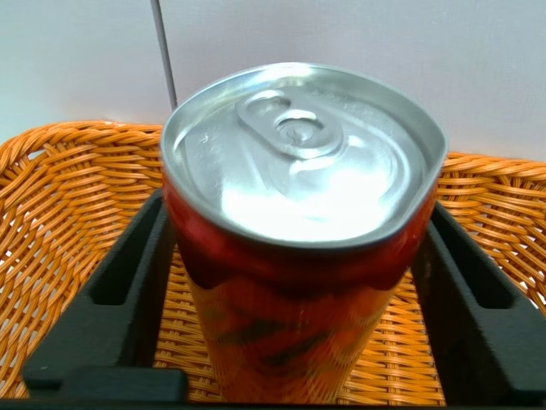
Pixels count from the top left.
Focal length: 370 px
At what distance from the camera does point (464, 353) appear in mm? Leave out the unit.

75

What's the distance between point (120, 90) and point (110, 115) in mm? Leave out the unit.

18

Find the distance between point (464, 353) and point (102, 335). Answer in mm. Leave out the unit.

71

